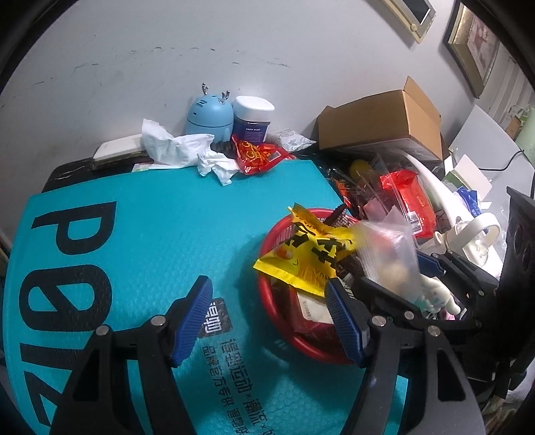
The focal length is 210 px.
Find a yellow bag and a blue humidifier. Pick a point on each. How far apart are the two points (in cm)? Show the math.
Yellow bag: pixel (303, 262), depth ~ 15.7 cm
Blue humidifier: pixel (210, 113), depth ~ 28.4 cm
Gap across the image ~ 23.8 cm
Depth gap = 28.4 - 15.7 = 12.7 cm
Straight-line distance = sqrt(gap across the image**2 + depth gap**2) = sqrt(23.8**2 + 12.7**2) = 27.0 cm
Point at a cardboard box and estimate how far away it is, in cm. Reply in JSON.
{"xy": [402, 118], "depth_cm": 24.9}
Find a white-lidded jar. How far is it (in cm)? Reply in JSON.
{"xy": [253, 112], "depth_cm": 31.4}
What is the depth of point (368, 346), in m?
0.063
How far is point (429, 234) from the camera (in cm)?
28.5
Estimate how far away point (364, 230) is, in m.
0.150
